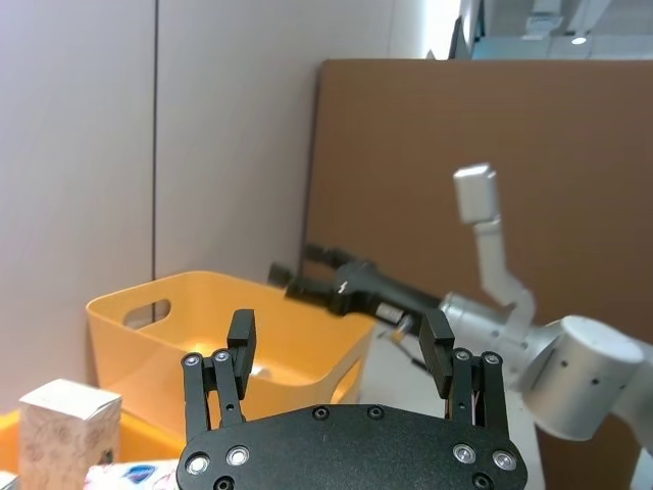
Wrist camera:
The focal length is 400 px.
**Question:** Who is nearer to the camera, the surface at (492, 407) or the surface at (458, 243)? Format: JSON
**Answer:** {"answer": "surface at (492, 407)"}

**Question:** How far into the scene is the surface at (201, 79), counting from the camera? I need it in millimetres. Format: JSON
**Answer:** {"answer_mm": 551}

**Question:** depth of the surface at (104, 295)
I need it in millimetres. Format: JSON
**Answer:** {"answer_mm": 472}

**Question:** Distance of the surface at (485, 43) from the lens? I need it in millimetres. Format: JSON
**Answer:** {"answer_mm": 3957}

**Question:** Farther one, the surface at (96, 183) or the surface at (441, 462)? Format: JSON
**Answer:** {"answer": "surface at (96, 183)"}

